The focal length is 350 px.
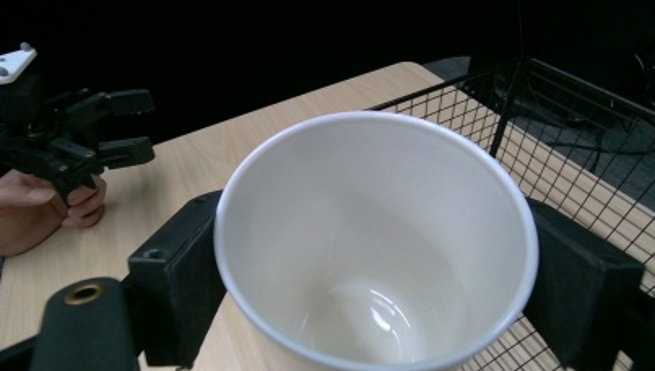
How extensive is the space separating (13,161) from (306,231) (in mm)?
321

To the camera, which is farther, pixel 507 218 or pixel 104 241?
pixel 104 241

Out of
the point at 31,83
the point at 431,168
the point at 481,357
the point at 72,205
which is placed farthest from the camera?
the point at 72,205

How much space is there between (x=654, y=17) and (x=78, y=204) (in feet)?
5.426

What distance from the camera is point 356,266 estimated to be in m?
0.127

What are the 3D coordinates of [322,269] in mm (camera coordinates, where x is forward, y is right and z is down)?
(121, -2, 29)

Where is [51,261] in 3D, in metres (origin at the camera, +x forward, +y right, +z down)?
(0.361, -0.284, 0.078)

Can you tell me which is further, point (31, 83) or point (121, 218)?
point (121, 218)

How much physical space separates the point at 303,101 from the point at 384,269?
44.8 centimetres

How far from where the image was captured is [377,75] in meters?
0.577

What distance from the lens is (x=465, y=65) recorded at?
5.550 ft

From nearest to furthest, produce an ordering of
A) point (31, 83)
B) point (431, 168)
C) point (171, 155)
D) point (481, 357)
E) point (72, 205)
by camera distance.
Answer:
point (431, 168) < point (481, 357) < point (31, 83) < point (72, 205) < point (171, 155)

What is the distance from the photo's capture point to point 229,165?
447 mm

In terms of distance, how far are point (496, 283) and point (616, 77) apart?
168.4 centimetres

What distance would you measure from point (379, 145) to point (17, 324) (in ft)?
1.286

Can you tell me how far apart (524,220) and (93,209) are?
42.1 centimetres

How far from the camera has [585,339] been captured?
0.061 metres

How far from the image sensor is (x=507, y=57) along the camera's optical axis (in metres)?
1.531

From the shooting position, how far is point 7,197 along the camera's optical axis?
1.002ft

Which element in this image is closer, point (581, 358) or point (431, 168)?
point (581, 358)

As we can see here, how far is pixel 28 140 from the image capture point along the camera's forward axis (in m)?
0.298

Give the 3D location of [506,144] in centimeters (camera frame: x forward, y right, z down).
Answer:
(43.9, 22.3, -5.2)

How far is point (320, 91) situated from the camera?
21.93 inches
